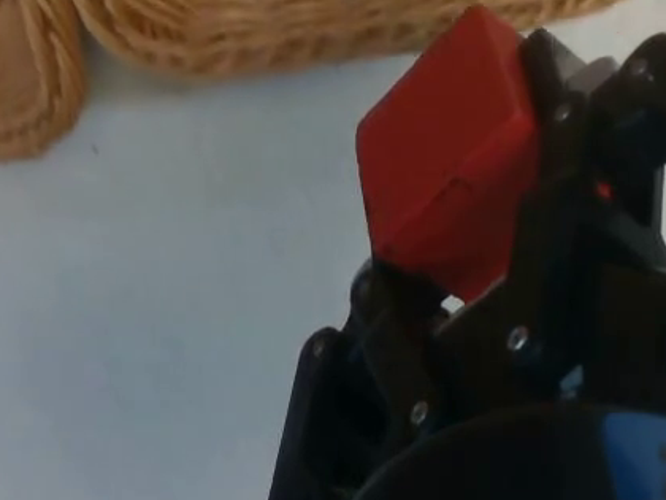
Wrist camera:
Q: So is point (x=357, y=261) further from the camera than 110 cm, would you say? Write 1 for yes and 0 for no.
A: 0
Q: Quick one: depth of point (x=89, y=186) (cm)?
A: Approximately 43 cm.
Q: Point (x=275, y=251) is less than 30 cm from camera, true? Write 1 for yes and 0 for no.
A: 0
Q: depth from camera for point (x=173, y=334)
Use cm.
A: Approximately 48 cm.
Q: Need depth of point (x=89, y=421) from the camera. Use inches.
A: Approximately 21 in.
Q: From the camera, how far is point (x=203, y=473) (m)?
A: Approximately 0.55 m.
